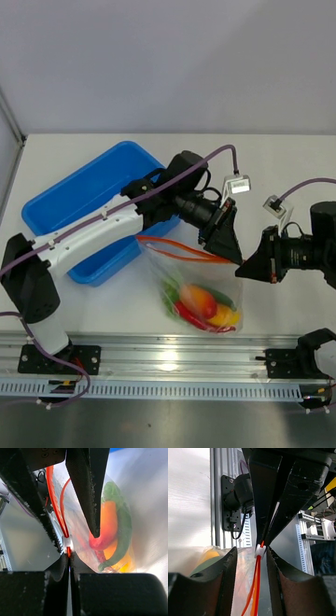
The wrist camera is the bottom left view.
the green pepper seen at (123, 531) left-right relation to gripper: right
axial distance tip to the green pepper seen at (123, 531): 0.146 m
